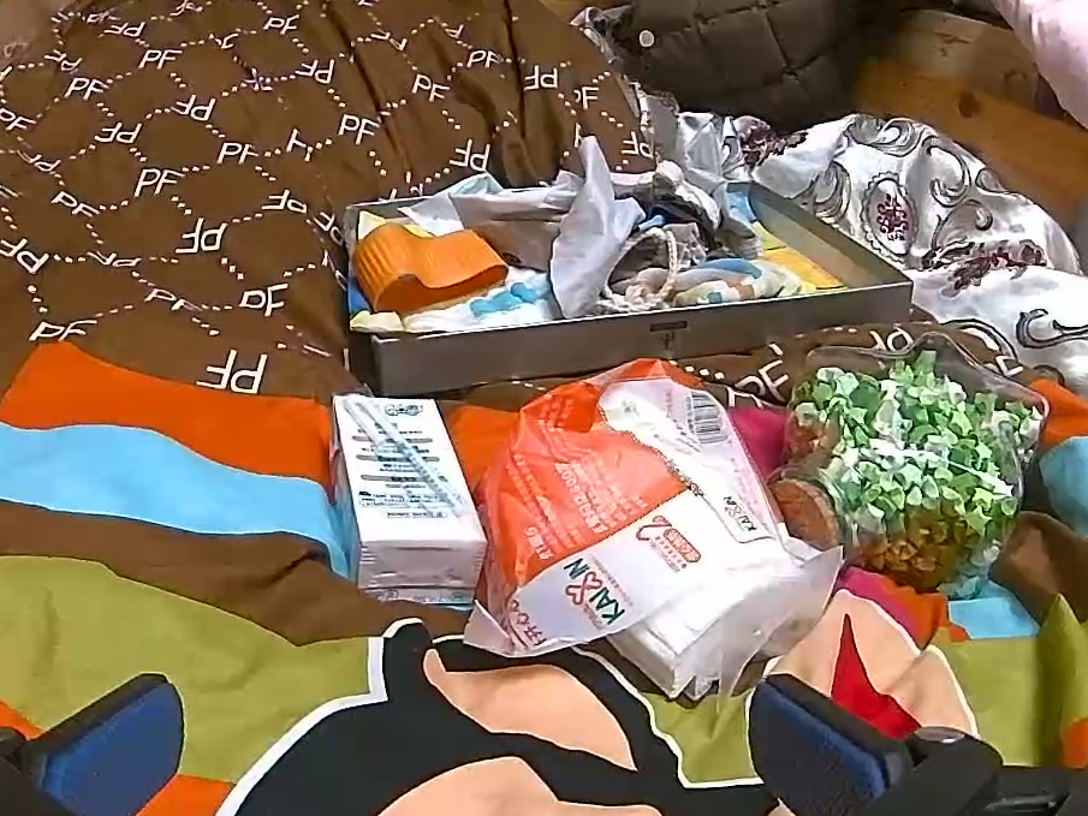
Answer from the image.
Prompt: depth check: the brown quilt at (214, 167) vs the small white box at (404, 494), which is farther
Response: the brown quilt

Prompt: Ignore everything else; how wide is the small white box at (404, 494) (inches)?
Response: roughly 2.1 inches

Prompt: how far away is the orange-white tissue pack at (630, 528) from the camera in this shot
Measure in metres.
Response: roughly 0.334 metres

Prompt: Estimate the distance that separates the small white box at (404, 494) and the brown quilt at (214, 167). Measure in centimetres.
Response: roughly 39.0 centimetres

